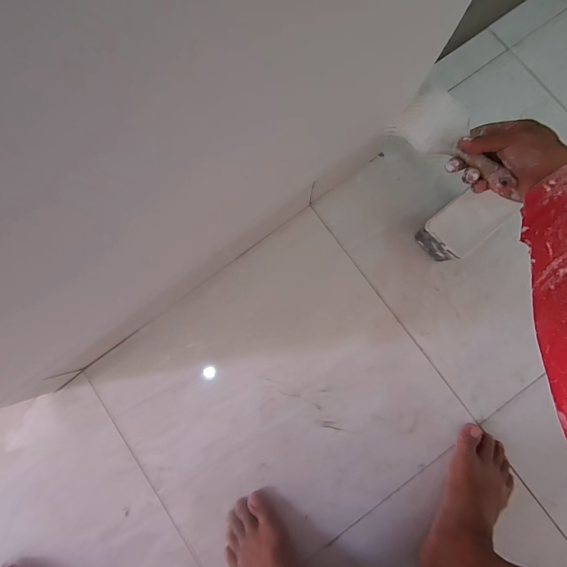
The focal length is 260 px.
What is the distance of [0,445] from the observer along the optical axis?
0.45 m

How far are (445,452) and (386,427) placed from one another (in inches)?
3.84

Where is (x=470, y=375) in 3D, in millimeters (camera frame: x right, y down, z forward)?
(318, 156, 443)

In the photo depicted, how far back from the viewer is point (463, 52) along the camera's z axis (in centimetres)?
50.3

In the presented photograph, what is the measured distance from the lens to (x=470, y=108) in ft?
1.62

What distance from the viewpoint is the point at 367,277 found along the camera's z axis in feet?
1.53

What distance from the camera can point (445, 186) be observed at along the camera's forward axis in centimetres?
47.7

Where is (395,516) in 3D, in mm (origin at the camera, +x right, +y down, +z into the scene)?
(181, 376, 420)

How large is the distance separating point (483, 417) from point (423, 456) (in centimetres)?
12.1

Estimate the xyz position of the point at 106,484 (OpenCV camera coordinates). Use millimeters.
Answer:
(-295, 334, 434)

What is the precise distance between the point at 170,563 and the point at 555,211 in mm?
726

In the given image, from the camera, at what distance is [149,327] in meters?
0.46

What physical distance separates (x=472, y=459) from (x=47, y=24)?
0.79 metres

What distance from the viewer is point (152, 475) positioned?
0.43 m

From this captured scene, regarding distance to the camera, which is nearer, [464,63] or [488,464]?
[488,464]

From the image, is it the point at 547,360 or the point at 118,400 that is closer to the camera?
the point at 547,360

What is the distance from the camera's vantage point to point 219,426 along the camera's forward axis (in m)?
0.44

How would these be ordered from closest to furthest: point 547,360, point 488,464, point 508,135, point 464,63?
point 547,360, point 508,135, point 488,464, point 464,63

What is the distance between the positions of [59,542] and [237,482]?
0.30 metres

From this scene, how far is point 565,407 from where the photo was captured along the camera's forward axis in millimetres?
221

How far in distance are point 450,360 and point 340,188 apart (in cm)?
36.1

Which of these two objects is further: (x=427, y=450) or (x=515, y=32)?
(x=515, y=32)

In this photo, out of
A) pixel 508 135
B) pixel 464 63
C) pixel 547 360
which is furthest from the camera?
pixel 464 63
